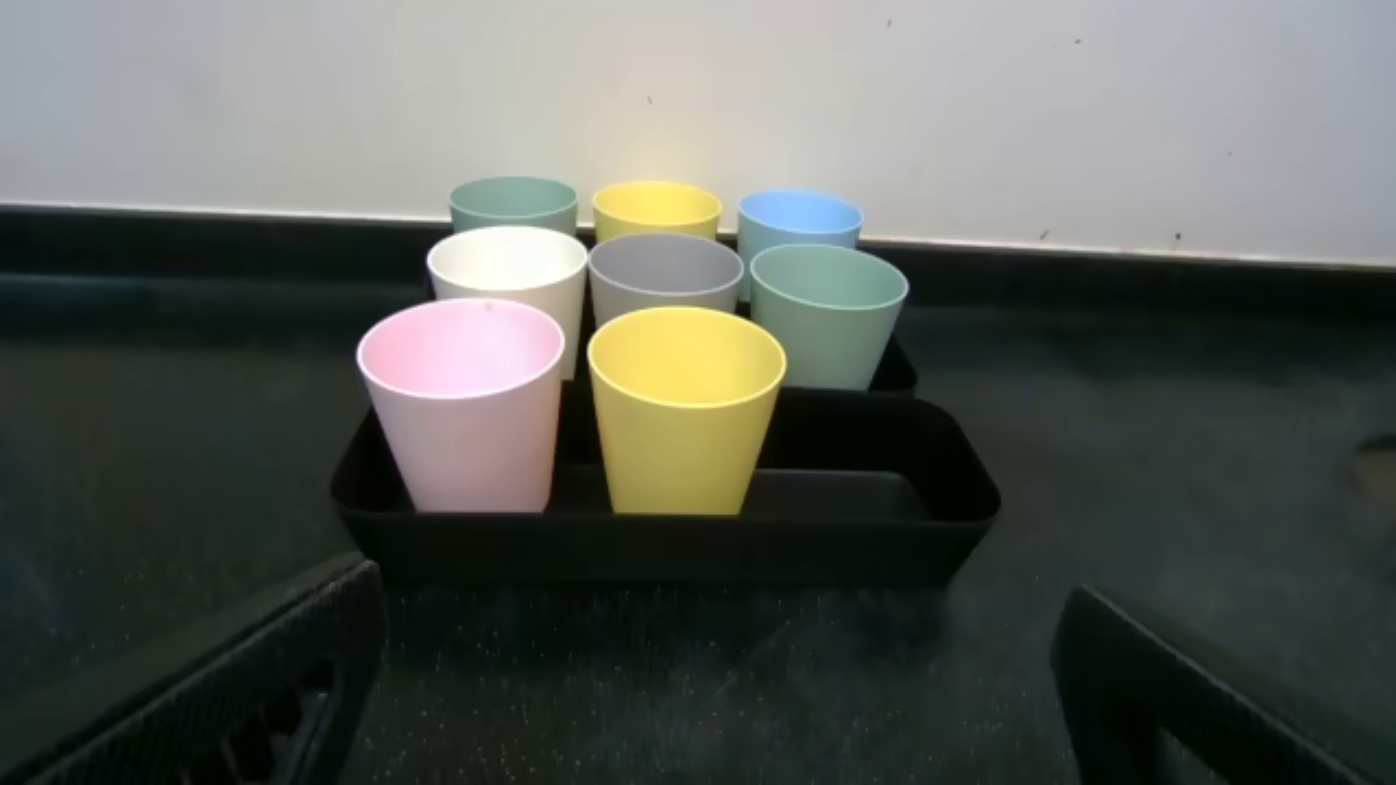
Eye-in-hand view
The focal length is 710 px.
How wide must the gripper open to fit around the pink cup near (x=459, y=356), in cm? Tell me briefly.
For the pink cup near (x=459, y=356), the width is 6 centimetres.
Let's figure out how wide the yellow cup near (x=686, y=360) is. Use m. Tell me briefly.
The yellow cup near (x=686, y=360) measures 0.06 metres across.
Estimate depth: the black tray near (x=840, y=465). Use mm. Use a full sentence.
The black tray near (x=840, y=465) has a depth from the camera of 350 millimetres.
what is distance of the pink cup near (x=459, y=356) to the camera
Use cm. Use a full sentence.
From the lens, the pink cup near (x=459, y=356) is about 29 centimetres away.
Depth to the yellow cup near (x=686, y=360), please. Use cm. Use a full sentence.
Measured from the camera, the yellow cup near (x=686, y=360) is 30 centimetres away.
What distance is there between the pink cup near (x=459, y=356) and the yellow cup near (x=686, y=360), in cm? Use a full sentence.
Measured point to point, the pink cup near (x=459, y=356) and the yellow cup near (x=686, y=360) are 9 centimetres apart.
